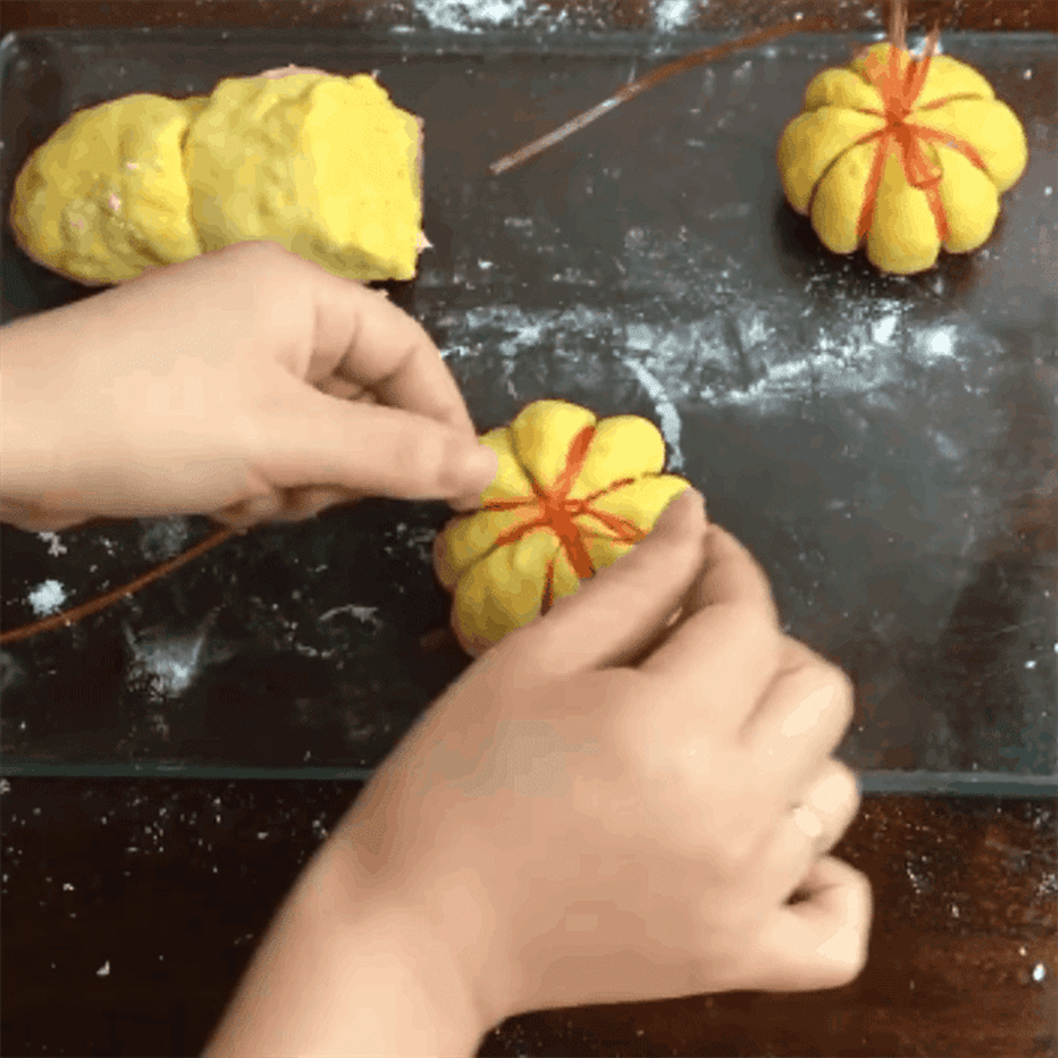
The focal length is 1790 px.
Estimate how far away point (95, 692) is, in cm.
45.1
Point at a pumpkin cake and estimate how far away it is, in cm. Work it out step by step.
Location: (902, 156)
Edges: (778, 162), (1026, 151)
Apparent span = sqrt((1026 - 778)**2 + (162 - 151)**2) = 248 px
Actual span ~ 6.3 cm
Depth = focal length * actual span / apparent span = 1790 * 6.3 / 248 = 45.5 cm
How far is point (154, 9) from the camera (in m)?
0.49
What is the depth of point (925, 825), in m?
0.44
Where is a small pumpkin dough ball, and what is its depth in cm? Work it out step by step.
Location: (550, 515)
Edges: (452, 628), (643, 419)
Apparent span = sqrt((643 - 452)**2 + (628 - 419)**2) = 283 px
Actual span ~ 6.9 cm
Depth = focal length * actual span / apparent span = 1790 * 6.9 / 283 = 43.6 cm
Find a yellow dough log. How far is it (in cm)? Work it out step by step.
Location: (229, 177)
Edges: (15, 197), (419, 165)
Apparent span = sqrt((419 - 15)**2 + (197 - 165)**2) = 405 px
Actual span ~ 10.1 cm
Depth = focal length * actual span / apparent span = 1790 * 10.1 / 405 = 44.6 cm
